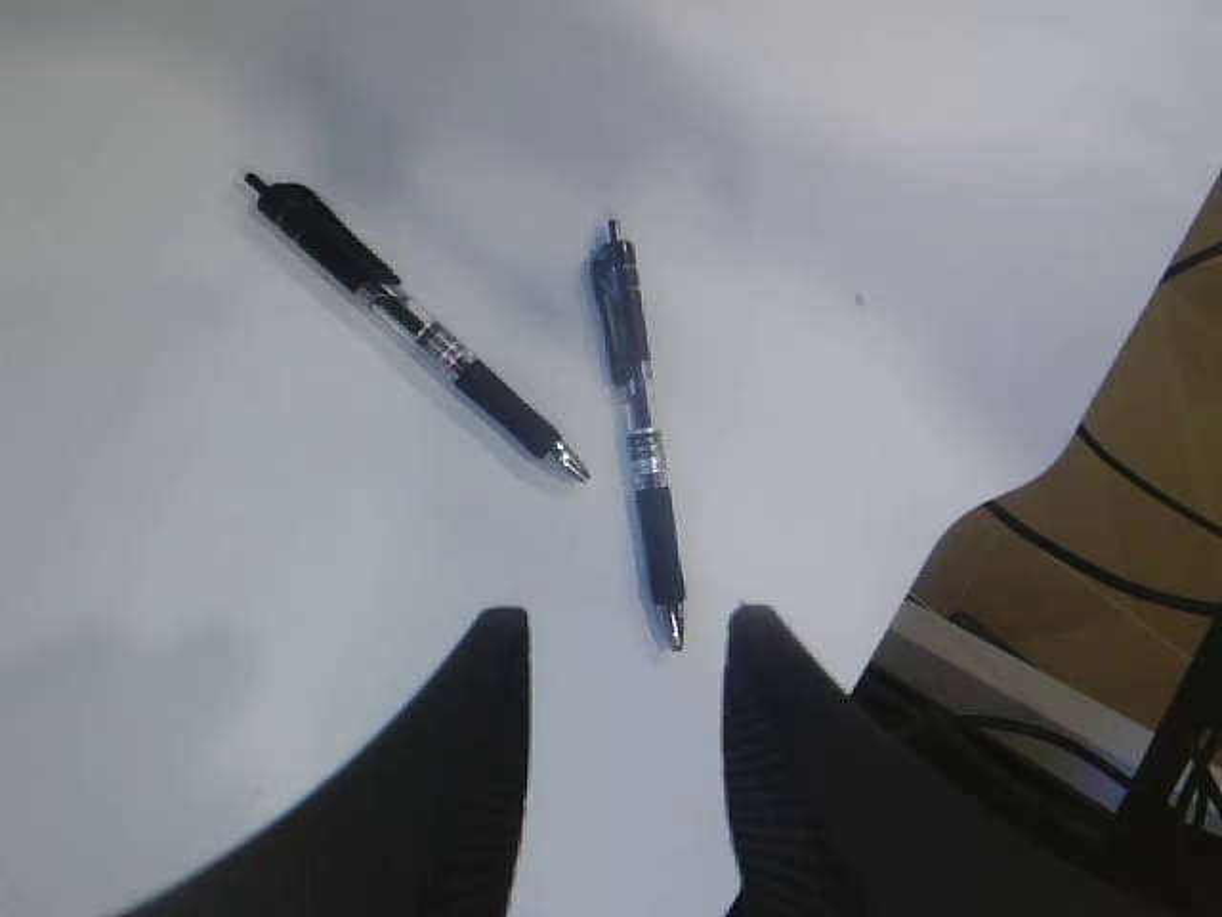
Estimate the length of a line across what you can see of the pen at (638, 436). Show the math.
Physical span ≈ 14.1 cm
Edges: (609, 234), (670, 648)
Apparent span = sqrt((670 - 609)^2 + (648 - 234)^2) = 418 px
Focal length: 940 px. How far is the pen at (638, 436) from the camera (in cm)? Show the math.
Depth = focal length * physical span / apparent span = 940 * 14.1 / 418 = 31.7 cm
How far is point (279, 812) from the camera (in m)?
0.29
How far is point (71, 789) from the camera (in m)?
0.28
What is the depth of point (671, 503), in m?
0.32
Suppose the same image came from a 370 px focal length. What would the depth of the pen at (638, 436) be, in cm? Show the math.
Depth = focal length * physical span / apparent span = 370 * 14.1 / 418 = 12.5 cm
